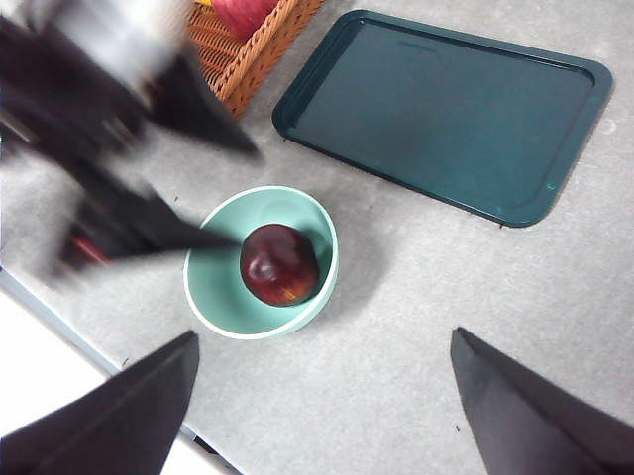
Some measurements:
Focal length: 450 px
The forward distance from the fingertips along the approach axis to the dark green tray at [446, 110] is 0.305 m.
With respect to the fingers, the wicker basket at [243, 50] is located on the left.
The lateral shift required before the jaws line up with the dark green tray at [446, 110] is 0.107 m right.
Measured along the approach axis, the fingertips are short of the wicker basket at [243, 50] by 0.339 m.
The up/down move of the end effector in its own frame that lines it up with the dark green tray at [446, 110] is 0.033 m up.
